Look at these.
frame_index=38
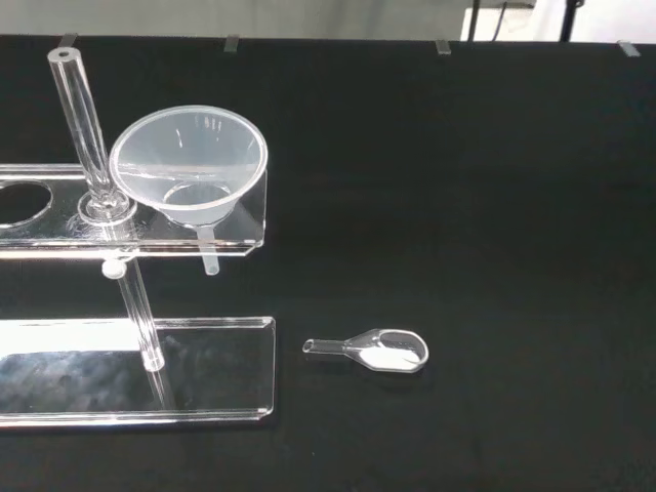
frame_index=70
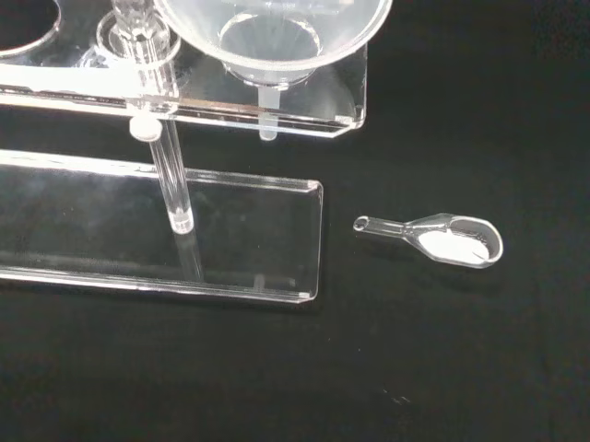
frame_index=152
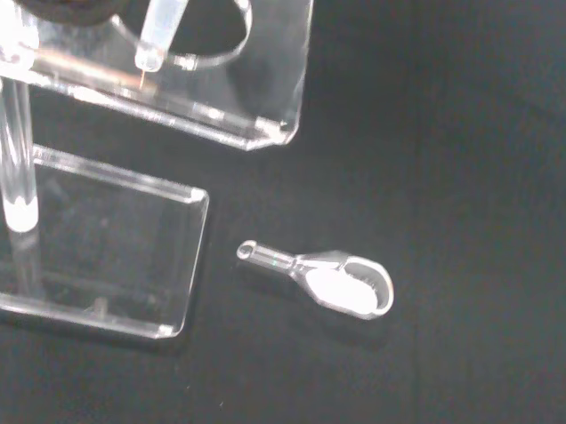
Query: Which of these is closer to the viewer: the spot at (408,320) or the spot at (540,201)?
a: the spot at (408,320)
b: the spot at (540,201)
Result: a
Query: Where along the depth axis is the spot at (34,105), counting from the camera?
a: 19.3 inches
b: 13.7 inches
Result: b
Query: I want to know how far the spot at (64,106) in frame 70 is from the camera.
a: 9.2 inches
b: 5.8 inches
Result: a
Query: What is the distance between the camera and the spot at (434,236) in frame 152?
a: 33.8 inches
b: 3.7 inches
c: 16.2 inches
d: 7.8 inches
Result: c
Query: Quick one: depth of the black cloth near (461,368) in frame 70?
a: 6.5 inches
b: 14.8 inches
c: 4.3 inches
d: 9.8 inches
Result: b
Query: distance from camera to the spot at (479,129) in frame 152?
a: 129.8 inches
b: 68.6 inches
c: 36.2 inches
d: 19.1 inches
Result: d
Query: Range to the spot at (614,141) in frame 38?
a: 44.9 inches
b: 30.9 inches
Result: b
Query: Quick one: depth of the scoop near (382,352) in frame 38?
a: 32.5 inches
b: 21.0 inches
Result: b
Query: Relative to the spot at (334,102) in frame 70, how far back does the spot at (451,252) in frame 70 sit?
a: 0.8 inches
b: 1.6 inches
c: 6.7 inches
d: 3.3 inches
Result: c
